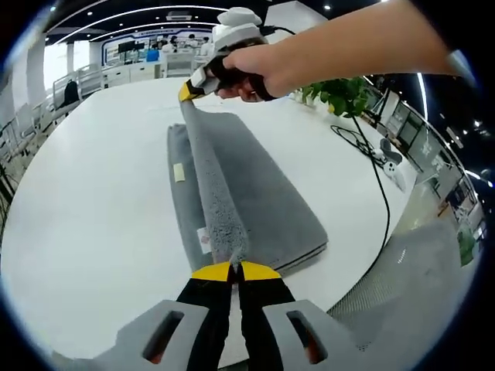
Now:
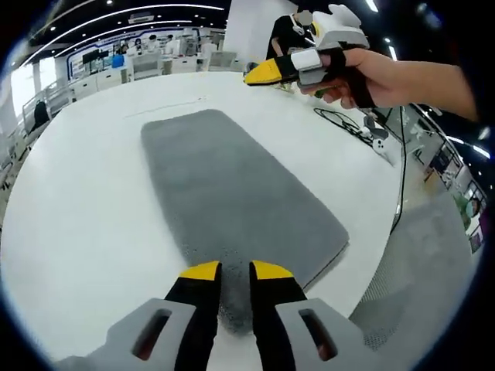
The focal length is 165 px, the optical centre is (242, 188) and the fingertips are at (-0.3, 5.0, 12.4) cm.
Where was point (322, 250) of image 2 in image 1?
[297, 244]
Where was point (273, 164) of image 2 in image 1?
[272, 168]
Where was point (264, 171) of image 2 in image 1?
[262, 172]
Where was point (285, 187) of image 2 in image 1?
[277, 188]
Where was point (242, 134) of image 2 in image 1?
[250, 138]
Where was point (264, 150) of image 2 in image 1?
[268, 155]
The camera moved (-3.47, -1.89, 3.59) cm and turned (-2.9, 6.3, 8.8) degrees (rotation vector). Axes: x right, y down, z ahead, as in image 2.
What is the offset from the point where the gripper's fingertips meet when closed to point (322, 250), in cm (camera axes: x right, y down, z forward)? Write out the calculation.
Same point in image 1: (297, 244)
Lens distortion: too large to triangulate
Depth ≈ 15.9 cm
Right of the camera ≈ 9.1 cm
Down from the camera ≈ 7.0 cm
Offset = (right, down, depth) - fingertips = (9.1, 7.0, 15.9) - (-0.3, 5.0, 12.4) = (9.4, 2.0, 3.5) cm
If I closed now, would that point be between the fingertips? no
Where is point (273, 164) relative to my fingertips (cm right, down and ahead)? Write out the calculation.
Same point in image 1: (272, 168)
Lens distortion: small
Without the rotation = (272, 168) rotated by (2.9, -6.3, -8.8) degrees = (250, 157)
Shift in x = 250 - 273 = -23 px
Pixels from centre = 250 - 242 = 8 px
Depth = (focal length · move right - pixels from centre · move ahead) / shift = (165 · (-3.47) - 8 · 3.59) / (-23) = (-572.55 - 28.72) / (-23) = -601.27 / (-23) = 26.1 cm
Right of the camera ≈ 5.1 cm
Down from the camera ≈ -3.9 cm
Offset = (right, down, depth) - fingertips = (5.1, -3.9, 26.1) - (-0.3, 5.0, 12.4) = (5.4, -8.9, 13.7) cm
If I closed now, would that point be between the fingertips? no
